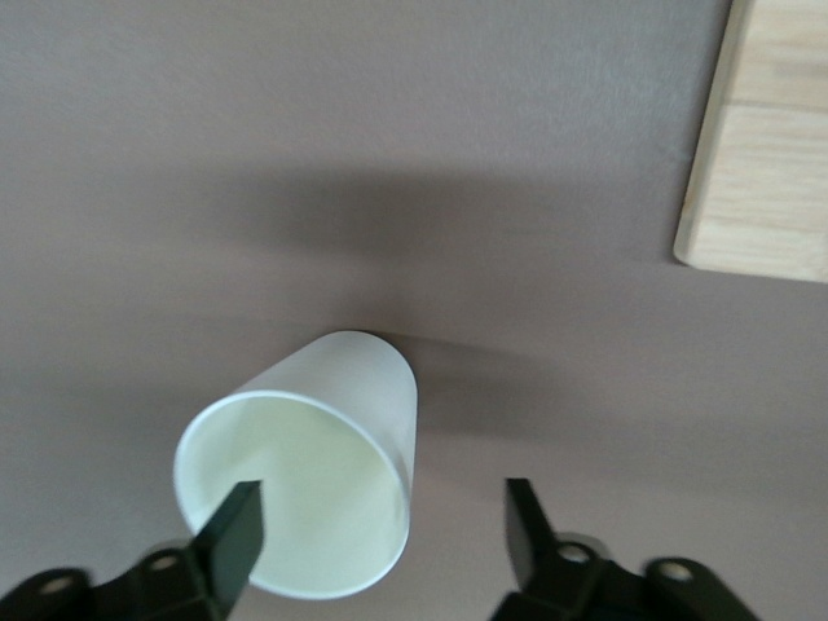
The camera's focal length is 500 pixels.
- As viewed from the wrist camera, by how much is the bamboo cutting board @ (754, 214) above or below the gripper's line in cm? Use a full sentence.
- In the eye-in-hand camera, the up/down gap between the gripper's aim and the bamboo cutting board is 9.2 cm up.
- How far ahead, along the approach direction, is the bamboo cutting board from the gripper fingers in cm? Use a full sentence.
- The bamboo cutting board lies ahead of the gripper tips, along the gripper axis, by 1.7 cm.
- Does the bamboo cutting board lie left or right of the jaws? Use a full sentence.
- Measured against the claw, the bamboo cutting board lies right.
